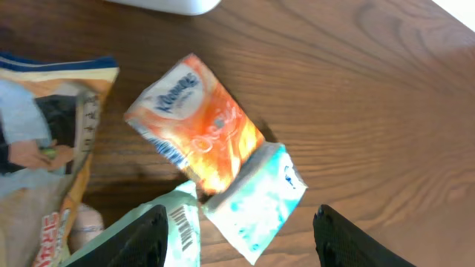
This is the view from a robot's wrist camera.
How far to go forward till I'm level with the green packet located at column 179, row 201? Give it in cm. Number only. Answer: 4.3
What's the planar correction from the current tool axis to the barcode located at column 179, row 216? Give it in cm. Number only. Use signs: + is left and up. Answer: 3.4, -3.1
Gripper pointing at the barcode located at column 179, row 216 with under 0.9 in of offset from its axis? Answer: no
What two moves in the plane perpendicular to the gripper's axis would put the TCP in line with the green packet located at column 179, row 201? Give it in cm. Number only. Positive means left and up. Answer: 3.6, -2.9
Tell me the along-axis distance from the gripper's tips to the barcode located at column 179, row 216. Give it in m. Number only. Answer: 0.033
